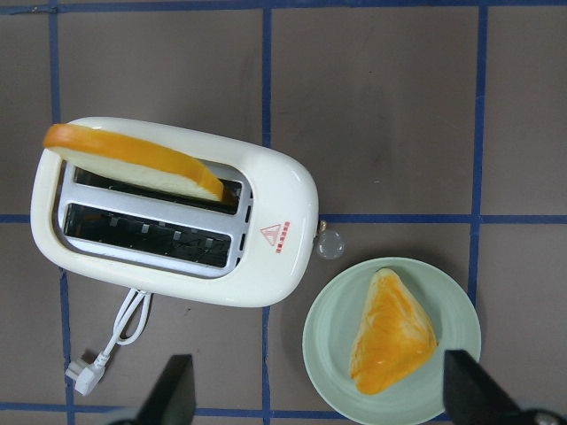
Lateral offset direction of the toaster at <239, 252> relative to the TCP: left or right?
left

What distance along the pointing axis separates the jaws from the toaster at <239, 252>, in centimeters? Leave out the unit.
15.9

